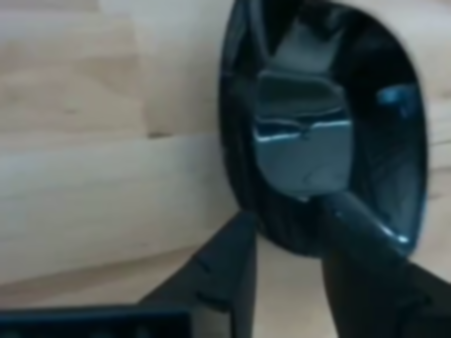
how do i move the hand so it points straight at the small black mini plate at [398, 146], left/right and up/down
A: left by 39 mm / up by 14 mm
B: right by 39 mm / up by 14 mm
B
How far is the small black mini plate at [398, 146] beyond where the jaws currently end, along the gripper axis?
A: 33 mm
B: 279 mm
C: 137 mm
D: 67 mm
A
